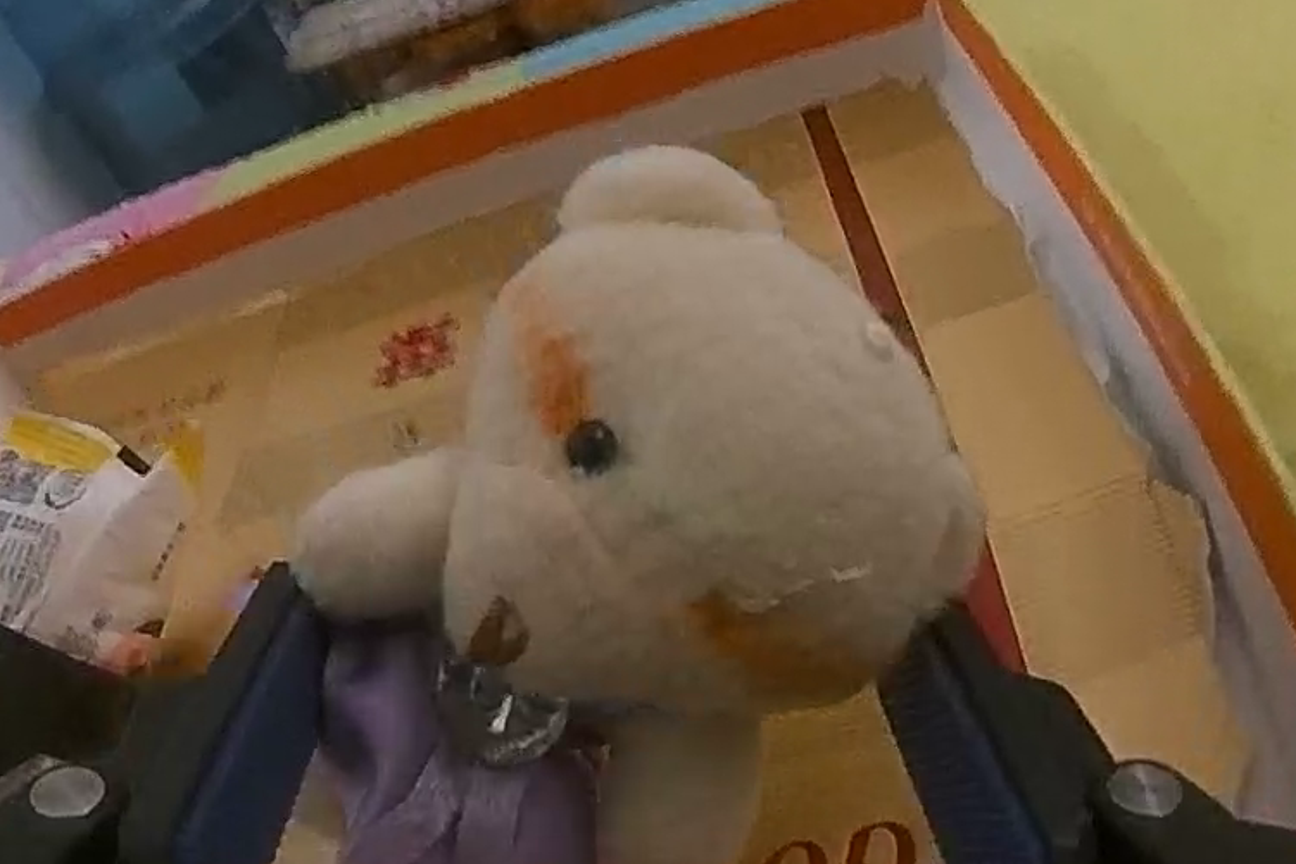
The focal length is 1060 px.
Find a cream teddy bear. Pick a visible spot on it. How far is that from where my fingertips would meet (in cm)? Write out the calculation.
Where the fingertips would meet: pixel (616, 588), depth: about 12.9 cm
Cream teddy bear: pixel (703, 506), depth: about 8.9 cm
Ahead = object depth - fingertip depth = 8.9 - 12.9 = -4.0 cm
Right of the fingertips: about 0.7 cm
Down from the fingertips: about -1.9 cm
Distance = sqrt(ahead^2 + right^2 + down^2) = sqrt((-4.0)^2 + 0.7^2 + (-1.9)^2) = 4.5 cm
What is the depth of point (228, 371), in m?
0.267
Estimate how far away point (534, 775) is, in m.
0.105
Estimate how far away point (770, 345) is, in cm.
9.4
